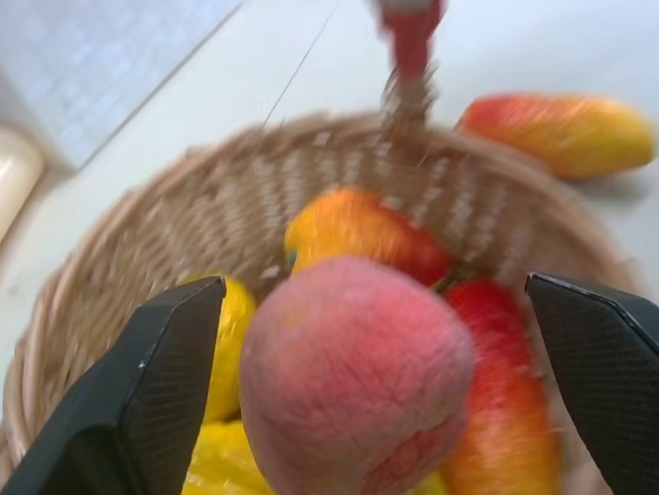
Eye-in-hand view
depth reading for the spot at pixel <445, 200> = 0.214 m
the spot at pixel <52, 135> distance from the spot at pixel <637, 348> = 0.387 m
Euclidean distance the spot at pixel <198, 287> to the spot at pixel <567, 203> = 0.147 m
